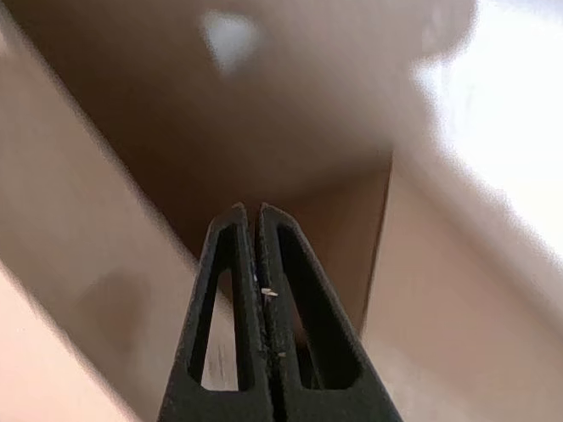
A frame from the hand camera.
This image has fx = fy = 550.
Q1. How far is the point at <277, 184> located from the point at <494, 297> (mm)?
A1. 103 millimetres

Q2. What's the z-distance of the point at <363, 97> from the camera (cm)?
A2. 20.0 centimetres

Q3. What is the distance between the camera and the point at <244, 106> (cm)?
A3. 22.3 centimetres

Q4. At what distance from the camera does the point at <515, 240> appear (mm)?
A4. 234 millimetres

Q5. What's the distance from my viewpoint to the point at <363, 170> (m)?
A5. 0.226 metres

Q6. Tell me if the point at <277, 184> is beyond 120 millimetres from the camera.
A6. yes

